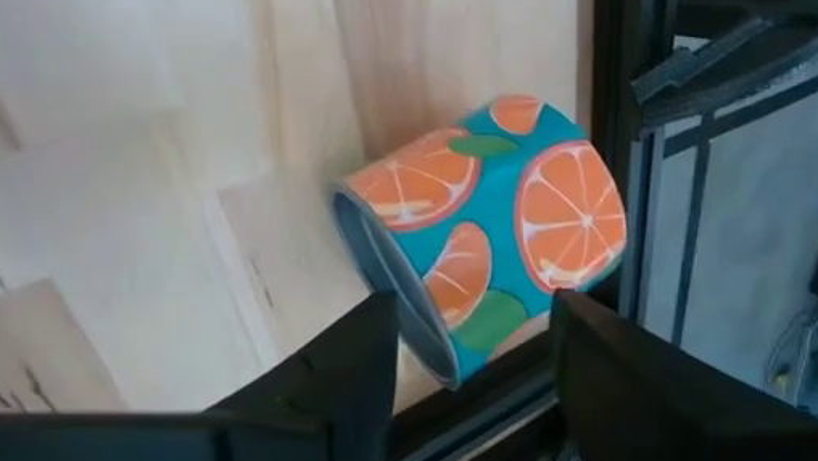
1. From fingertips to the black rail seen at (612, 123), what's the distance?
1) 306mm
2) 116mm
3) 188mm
2
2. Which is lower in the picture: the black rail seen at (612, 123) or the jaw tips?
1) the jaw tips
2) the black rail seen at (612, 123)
1
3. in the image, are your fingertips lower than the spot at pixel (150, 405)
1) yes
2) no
2
